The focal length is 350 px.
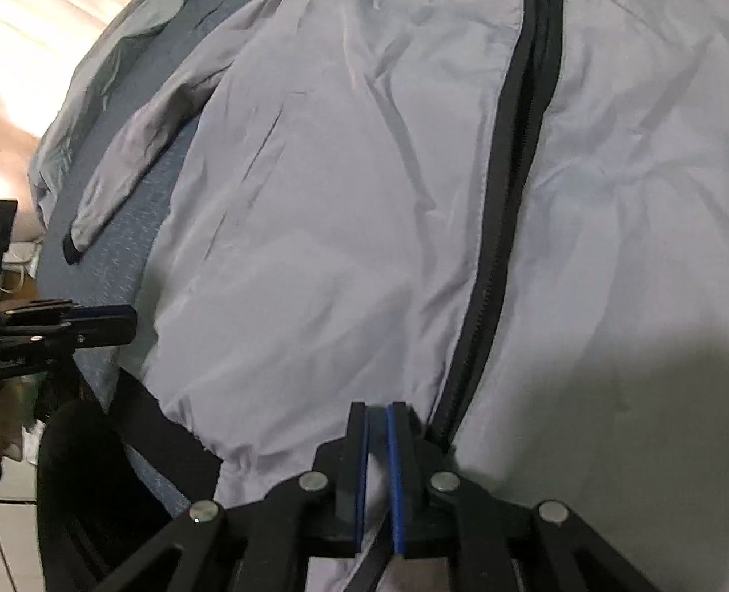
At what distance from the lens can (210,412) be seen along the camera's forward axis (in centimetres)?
15.4

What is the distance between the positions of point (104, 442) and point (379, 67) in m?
0.345

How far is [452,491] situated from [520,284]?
0.229ft

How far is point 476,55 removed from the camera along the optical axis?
14.2 centimetres

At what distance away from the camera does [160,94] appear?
0.309 metres

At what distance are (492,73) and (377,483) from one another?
183 millimetres

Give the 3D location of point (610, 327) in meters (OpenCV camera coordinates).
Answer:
(0.075, 0.008, 0.088)

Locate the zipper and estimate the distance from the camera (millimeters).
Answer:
(514, 160), 118 millimeters

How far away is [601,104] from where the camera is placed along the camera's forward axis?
10.6cm

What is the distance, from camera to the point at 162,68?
0.474m

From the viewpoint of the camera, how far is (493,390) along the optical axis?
103 millimetres

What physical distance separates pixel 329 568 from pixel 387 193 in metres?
0.162

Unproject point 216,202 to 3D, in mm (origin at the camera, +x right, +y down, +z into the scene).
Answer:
(-93, -59, 200)

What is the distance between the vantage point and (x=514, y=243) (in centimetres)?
11.3

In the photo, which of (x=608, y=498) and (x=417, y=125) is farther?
(x=417, y=125)

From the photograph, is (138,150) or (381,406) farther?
(138,150)

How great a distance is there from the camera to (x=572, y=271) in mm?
99

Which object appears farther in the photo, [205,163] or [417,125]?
[205,163]
